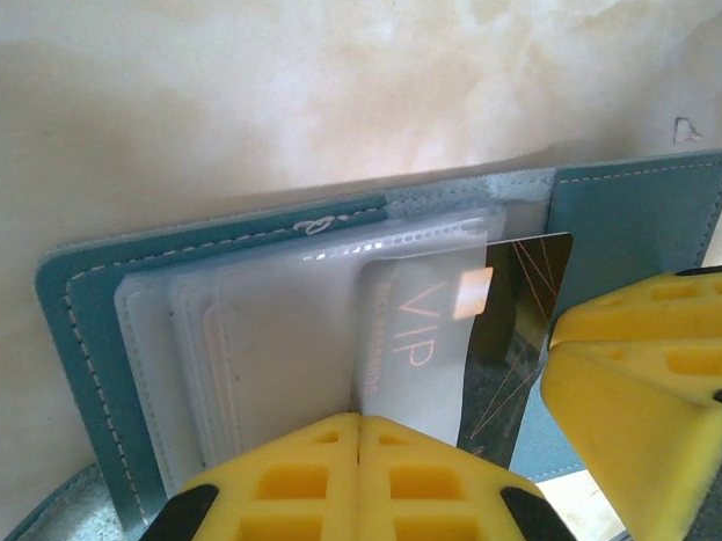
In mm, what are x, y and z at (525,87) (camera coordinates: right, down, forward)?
(34, -38, 95)

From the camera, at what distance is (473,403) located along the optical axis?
107mm

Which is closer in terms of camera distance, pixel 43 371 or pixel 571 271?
pixel 43 371

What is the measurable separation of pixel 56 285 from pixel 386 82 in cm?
6.1

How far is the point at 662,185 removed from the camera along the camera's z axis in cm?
10.8

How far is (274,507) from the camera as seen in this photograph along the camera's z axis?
0.196 ft

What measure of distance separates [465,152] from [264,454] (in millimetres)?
69

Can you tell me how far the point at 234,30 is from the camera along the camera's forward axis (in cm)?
6.5

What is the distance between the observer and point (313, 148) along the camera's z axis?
7.8cm

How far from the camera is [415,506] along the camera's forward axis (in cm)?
6.0

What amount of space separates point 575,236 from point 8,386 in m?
0.114

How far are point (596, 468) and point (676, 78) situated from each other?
0.324 ft

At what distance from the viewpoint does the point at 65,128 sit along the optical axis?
60 mm

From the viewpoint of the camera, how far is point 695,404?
7.3 centimetres

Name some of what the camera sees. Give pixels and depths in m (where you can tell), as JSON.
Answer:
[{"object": "clear inner pocket", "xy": [270, 327]}, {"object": "dark credit card", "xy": [527, 279], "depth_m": 0.099}]

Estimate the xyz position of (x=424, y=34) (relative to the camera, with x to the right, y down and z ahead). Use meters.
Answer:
(0.011, -0.041, 0.079)

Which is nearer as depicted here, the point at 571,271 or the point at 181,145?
the point at 181,145
